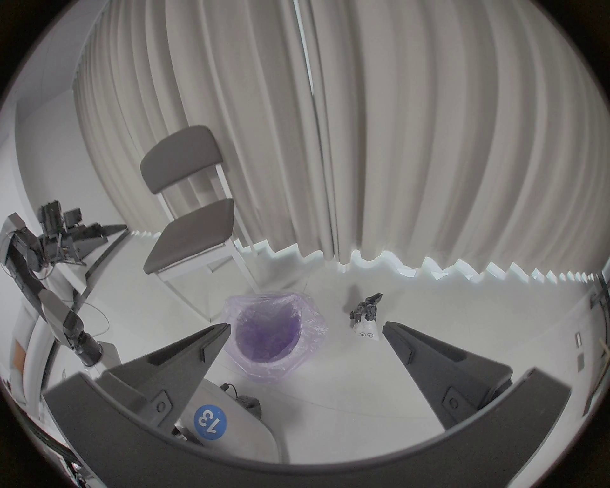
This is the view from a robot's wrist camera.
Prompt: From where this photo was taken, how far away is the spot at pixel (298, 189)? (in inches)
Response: 28.1 inches.

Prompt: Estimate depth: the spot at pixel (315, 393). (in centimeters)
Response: 45.8 centimeters.

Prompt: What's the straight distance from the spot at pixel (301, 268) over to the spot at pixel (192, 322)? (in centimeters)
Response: 68.8 centimeters.

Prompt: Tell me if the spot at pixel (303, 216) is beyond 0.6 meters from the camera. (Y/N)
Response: Y.

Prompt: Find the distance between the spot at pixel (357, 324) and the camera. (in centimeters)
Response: 58.1 centimeters.

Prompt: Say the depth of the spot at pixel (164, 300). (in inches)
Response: 34.5 inches.

